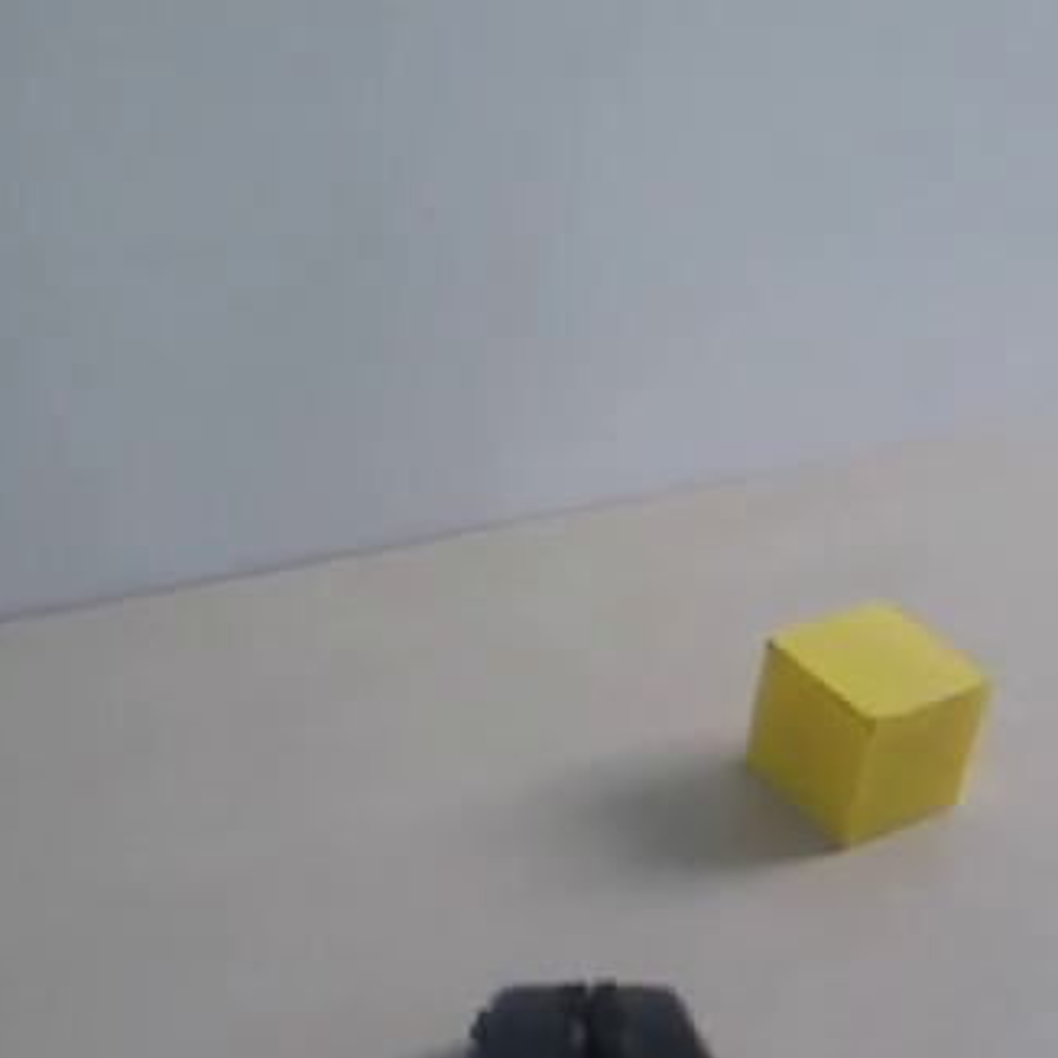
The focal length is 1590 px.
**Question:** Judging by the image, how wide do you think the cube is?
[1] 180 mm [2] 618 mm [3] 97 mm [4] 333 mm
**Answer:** 3

